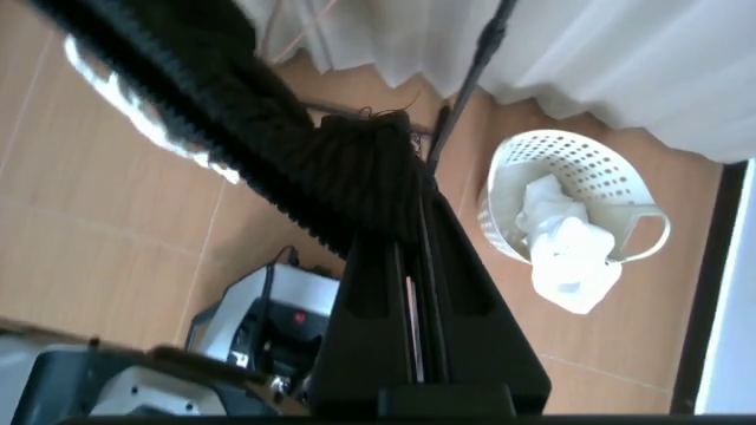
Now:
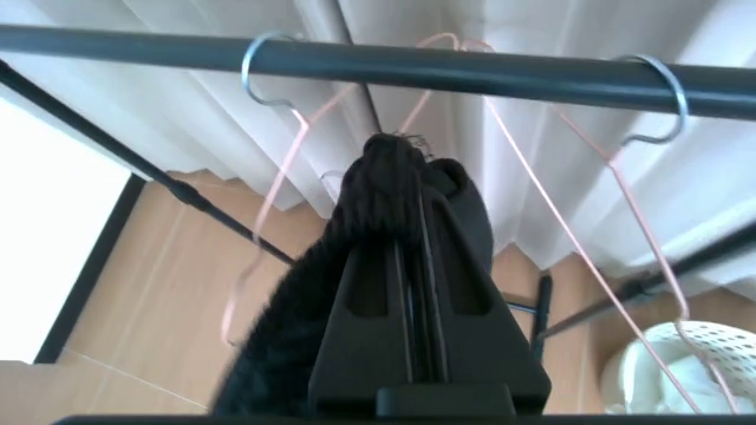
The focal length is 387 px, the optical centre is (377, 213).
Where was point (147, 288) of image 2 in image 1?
[20, 112]
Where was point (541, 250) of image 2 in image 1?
[444, 78]
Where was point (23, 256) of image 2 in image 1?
out of view
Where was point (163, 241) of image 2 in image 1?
[32, 59]
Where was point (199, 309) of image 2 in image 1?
[90, 136]
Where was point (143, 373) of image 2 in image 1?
[34, 200]
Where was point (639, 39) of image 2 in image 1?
out of view
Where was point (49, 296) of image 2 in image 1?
out of view
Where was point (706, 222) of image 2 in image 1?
[577, 26]
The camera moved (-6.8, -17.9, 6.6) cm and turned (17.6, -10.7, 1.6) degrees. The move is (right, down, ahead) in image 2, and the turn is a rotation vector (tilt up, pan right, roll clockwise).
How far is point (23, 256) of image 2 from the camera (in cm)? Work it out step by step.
Same point in image 1: out of view, so can't triangulate
Depth by eye ≈ 137.0 cm
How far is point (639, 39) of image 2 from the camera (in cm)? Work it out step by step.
Same point in image 1: out of view, so can't triangulate
Depth by eye ≈ 43.6 cm
